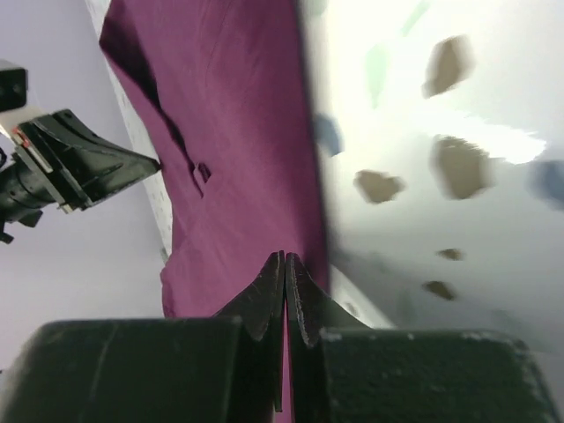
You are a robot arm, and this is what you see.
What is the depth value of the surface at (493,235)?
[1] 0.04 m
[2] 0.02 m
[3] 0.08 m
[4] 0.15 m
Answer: 3
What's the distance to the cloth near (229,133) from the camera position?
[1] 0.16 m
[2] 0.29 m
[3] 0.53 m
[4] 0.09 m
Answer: 1
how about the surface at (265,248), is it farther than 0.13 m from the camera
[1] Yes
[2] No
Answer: 1
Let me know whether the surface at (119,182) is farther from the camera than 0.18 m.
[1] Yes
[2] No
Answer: 1
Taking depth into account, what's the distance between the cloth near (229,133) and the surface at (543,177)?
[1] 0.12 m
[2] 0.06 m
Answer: 1
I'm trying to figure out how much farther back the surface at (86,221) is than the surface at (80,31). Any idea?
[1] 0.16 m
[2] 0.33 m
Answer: 1
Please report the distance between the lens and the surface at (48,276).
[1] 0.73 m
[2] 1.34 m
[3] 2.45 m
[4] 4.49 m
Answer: 1
